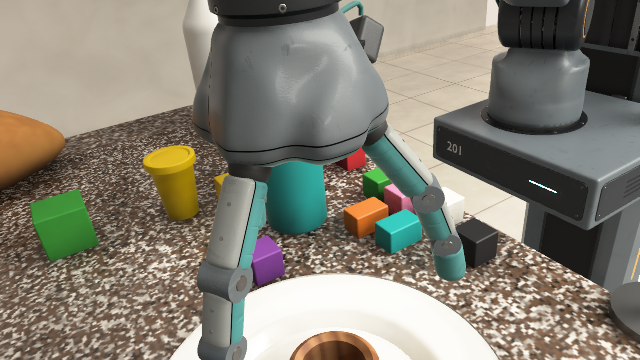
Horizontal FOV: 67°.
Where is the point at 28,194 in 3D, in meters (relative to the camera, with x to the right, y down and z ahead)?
(-0.391, 0.019, 0.646)

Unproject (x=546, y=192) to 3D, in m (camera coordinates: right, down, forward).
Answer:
(0.322, 0.018, 0.684)

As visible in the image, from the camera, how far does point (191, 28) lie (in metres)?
0.690

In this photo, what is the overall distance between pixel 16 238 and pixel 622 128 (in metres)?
0.843

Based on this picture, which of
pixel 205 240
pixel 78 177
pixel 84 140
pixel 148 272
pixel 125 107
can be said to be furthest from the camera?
pixel 125 107

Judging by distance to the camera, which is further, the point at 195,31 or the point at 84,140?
the point at 84,140

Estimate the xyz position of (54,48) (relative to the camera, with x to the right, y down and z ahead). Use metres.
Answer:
(-1.728, -0.856, 3.132)

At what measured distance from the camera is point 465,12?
4.911m

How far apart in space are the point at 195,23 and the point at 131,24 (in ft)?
9.800

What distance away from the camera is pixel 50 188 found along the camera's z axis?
65.6 centimetres

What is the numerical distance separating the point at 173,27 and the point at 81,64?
67.7cm

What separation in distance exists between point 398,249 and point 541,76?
42.6 cm

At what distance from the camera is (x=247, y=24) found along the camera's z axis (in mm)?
194

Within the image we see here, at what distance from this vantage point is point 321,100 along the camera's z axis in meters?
0.196

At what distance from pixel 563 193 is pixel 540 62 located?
206 mm

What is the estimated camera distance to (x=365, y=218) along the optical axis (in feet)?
1.587

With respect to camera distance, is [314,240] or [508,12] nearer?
[314,240]

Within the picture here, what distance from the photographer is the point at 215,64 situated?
206mm

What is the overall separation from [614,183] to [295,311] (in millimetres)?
487

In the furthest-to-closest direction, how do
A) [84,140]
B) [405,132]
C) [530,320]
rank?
[405,132] → [84,140] → [530,320]

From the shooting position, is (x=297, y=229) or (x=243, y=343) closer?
(x=243, y=343)

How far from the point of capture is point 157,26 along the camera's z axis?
3412 mm

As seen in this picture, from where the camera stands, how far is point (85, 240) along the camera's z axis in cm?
51.3
